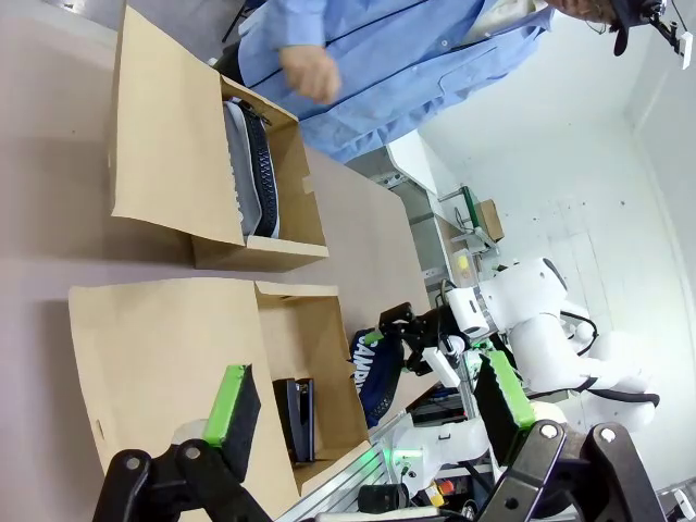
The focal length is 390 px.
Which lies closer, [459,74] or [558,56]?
[459,74]

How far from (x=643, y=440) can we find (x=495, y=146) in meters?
2.872

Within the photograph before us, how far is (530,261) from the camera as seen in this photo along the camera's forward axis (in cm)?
59.2

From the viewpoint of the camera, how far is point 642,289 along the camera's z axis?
2553 millimetres

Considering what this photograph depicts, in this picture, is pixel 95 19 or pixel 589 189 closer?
pixel 95 19

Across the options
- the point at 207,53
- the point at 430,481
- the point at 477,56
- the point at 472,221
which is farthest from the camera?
the point at 472,221

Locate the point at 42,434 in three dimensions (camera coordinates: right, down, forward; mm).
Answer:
(-257, 141, 238)

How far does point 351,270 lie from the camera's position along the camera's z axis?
2.679 feet

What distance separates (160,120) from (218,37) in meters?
1.973

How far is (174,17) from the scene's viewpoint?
5.139 ft

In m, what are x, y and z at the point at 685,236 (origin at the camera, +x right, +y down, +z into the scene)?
(2.697, -0.241, 2.308)

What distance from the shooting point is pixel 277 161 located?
0.629 m

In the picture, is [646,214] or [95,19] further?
[646,214]

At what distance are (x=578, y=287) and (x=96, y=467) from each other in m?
3.311

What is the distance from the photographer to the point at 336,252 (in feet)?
2.566

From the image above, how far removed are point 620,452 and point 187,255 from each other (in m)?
0.462

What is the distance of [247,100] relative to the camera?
21.18 inches

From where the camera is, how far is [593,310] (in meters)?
2.743

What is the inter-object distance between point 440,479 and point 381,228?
30.73 inches

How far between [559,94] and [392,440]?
288.3 centimetres

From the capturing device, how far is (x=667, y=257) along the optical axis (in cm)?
246.8

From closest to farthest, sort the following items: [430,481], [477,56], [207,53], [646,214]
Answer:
[477,56] → [430,481] → [207,53] → [646,214]

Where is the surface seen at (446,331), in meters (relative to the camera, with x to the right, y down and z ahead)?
(0.151, 0.099, 0.588)
